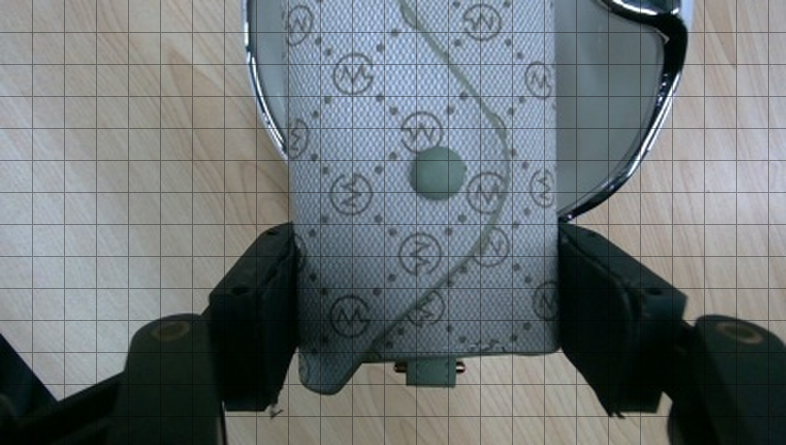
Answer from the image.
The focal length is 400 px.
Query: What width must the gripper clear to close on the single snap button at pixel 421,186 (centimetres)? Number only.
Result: 1.1
